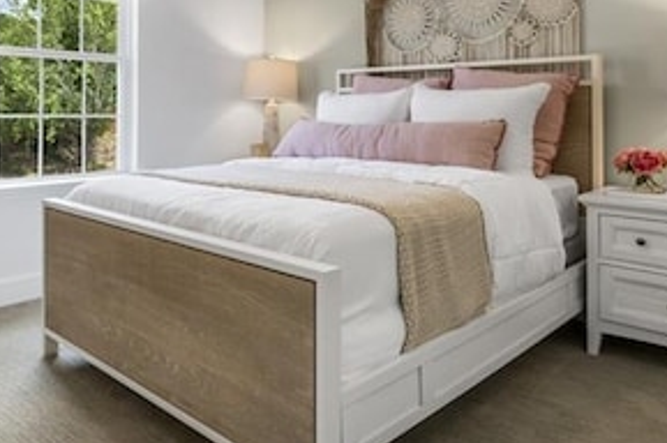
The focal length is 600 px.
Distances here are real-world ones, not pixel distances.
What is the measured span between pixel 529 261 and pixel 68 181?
2.41 metres

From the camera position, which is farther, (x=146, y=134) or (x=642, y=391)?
(x=146, y=134)

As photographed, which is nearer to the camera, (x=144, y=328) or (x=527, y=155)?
(x=144, y=328)

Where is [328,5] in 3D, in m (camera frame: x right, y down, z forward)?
(-0.04, -1.51, 4.13)

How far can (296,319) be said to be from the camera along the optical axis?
1.57 meters

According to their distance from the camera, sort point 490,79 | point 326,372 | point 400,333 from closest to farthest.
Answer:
point 326,372 → point 400,333 → point 490,79

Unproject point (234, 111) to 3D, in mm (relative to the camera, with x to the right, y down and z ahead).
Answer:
(-742, -810, 4334)

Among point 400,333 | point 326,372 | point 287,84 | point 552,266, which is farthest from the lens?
point 287,84

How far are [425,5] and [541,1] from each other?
0.65m

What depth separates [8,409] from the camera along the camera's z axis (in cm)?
211

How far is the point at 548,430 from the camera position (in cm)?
237

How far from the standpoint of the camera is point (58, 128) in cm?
332

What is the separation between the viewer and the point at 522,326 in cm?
261

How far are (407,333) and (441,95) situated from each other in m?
1.67

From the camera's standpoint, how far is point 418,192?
2.19 metres

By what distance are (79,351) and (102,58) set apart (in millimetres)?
1931

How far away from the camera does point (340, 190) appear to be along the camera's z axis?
218cm

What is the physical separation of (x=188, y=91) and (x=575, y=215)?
237 centimetres

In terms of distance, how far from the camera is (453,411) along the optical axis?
243 centimetres

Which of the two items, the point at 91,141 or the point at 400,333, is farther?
the point at 91,141

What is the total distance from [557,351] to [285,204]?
168 centimetres

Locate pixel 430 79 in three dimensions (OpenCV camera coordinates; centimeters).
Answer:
(53, -84, 360)

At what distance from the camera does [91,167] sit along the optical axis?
11.6 feet
